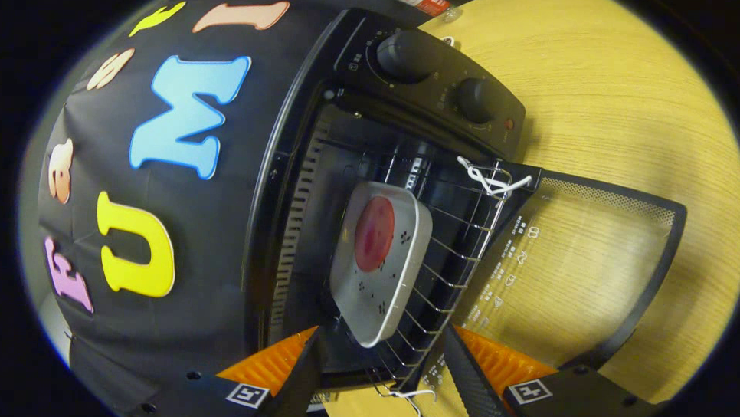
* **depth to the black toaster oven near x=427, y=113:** 0.142 m.
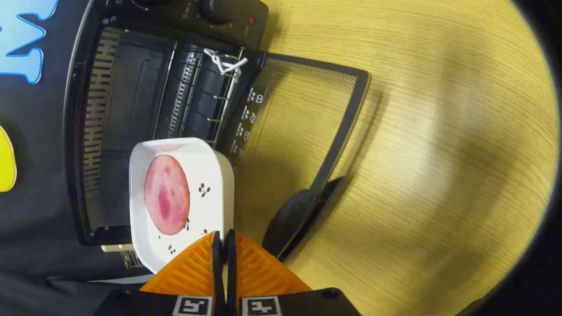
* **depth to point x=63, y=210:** 0.489 m.
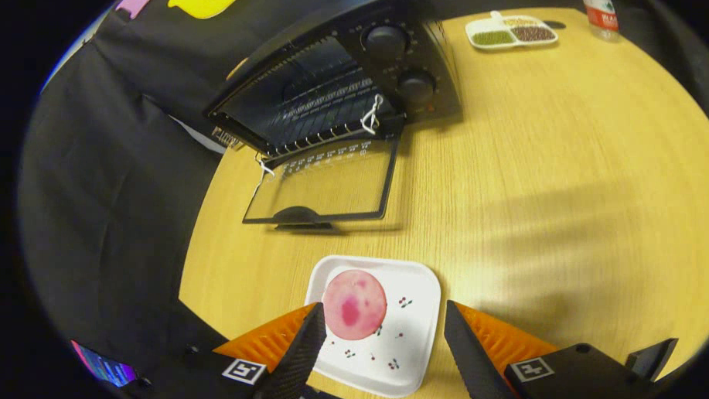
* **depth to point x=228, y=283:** 0.418 m.
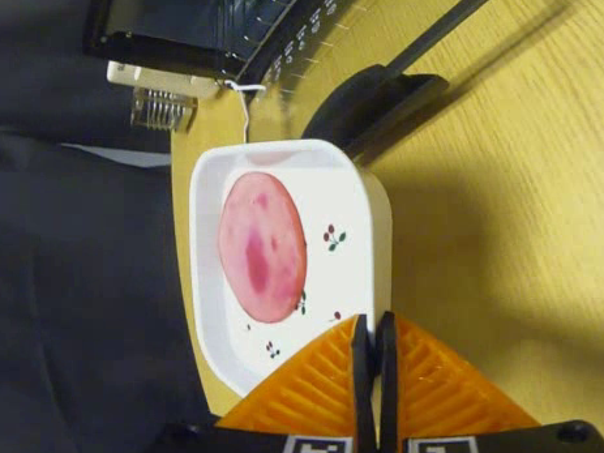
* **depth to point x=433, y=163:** 0.228 m.
